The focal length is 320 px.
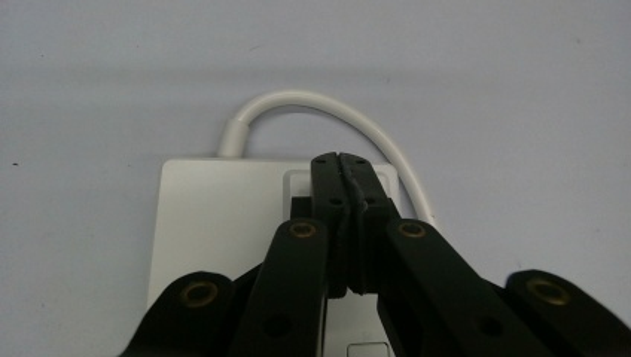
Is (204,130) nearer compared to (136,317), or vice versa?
(136,317)

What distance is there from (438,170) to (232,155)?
9.3 cm

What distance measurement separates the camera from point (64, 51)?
141 millimetres

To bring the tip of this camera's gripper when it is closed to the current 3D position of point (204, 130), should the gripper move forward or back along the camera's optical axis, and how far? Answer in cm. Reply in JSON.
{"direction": "forward", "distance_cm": 2.9}

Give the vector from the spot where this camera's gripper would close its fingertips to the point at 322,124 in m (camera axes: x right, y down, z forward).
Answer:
(-0.007, -0.027, 0.036)

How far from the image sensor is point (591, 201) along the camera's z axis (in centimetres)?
15.9

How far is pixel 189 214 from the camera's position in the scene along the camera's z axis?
0.11 m

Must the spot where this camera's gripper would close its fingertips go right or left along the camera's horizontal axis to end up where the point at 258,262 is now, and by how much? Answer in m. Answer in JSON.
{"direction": "left", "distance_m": 0.029}

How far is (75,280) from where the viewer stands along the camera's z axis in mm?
119

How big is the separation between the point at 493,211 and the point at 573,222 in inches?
1.66

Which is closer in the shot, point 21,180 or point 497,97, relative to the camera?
point 21,180

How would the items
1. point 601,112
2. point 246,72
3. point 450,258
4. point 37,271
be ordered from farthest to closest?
point 601,112, point 246,72, point 37,271, point 450,258

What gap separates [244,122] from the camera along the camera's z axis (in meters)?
0.14

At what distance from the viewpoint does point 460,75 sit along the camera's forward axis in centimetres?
16.7

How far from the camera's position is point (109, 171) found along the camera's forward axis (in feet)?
0.43

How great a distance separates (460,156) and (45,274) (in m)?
0.18

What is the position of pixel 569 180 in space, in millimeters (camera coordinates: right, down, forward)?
(126, 1, 160)

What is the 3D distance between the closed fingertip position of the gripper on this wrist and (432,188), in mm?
57

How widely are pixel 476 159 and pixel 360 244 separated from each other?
0.10 metres

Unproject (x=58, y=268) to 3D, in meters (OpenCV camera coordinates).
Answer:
(-0.096, 0.034, 0.120)

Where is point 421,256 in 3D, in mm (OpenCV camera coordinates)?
(22, 16, 65)

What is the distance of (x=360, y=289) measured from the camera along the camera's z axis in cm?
8.0

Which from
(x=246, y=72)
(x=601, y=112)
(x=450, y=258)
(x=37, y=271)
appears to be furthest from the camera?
(x=601, y=112)

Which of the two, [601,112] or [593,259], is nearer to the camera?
[593,259]

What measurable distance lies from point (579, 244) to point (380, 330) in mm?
115

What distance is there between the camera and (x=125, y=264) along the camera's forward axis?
0.12 m
